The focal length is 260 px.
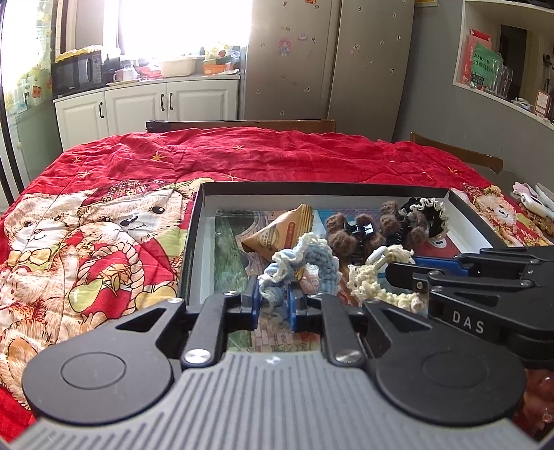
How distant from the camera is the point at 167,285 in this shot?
0.618 ft

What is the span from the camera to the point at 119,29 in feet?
4.384

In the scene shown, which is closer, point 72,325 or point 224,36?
point 72,325

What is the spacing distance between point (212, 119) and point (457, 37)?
1.561 meters

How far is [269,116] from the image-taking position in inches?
49.81

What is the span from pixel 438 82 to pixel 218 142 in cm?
131.4

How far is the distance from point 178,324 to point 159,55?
2133 millimetres

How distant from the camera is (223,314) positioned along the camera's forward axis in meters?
0.089

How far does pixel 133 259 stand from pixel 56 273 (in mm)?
85

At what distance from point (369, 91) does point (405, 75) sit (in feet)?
1.109

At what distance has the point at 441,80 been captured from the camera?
1021 millimetres

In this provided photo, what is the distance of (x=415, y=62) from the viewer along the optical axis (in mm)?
1168

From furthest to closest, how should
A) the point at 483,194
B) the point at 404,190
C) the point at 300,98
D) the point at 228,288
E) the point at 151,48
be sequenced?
the point at 151,48 → the point at 300,98 → the point at 483,194 → the point at 404,190 → the point at 228,288

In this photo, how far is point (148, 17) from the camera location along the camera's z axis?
1.368 meters

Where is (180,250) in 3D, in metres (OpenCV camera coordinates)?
(-0.085, 0.027, 0.223)

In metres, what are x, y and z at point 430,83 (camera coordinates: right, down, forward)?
(0.875, -0.767, 1.103)

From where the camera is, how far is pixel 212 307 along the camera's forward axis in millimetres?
92

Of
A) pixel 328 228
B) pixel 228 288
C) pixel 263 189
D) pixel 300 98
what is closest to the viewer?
pixel 228 288

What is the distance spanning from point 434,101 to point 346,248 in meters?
1.400

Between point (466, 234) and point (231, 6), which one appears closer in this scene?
point (466, 234)

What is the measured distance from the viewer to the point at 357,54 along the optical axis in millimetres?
1112

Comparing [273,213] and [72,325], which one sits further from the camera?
[273,213]

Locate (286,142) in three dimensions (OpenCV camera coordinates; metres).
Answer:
(0.023, -0.141, 0.451)
